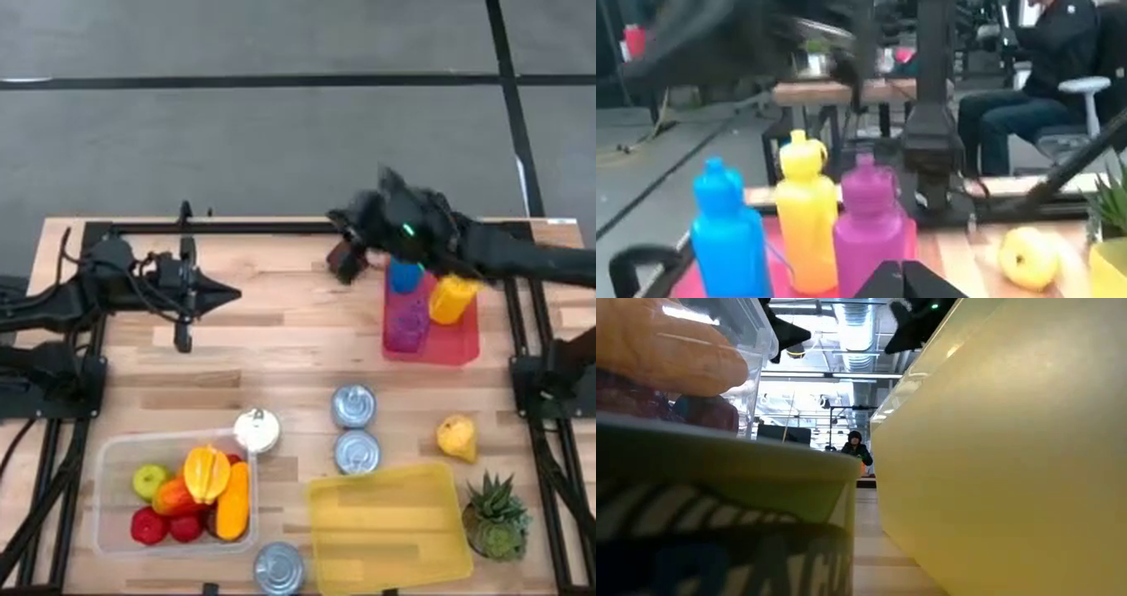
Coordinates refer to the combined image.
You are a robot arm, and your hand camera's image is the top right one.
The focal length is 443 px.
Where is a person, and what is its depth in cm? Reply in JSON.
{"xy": [1047, 37], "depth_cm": 201.9}
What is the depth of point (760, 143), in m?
3.820
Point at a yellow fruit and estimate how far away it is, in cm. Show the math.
Pixel: (1027, 257)
Endpoints: (995, 259), (1059, 259)
Span in the image = 1059 - 995 = 64 px
Actual span ≈ 7.3 cm
Depth = focal length * actual span / span in the image = 443 * 7.3 / 64 = 50.5 cm
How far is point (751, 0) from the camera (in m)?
0.228
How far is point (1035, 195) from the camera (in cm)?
67.9
